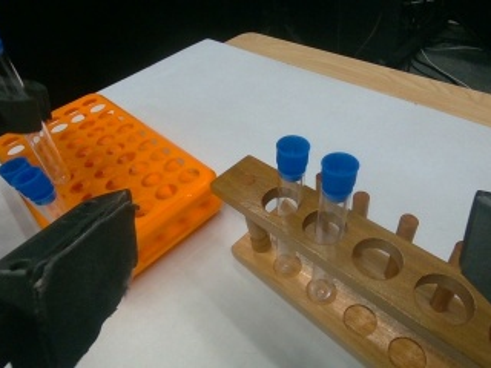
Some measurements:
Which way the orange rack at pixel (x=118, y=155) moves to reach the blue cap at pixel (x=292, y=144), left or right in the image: right.
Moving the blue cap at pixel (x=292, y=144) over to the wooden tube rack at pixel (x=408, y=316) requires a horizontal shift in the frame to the right.
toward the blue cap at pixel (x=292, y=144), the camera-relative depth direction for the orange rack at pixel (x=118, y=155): closer
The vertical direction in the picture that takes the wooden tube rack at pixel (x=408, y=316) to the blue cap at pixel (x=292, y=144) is up.
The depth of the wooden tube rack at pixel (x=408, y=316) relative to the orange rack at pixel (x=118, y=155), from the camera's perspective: closer.
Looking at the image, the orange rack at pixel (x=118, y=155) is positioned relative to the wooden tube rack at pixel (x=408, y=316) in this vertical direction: up.
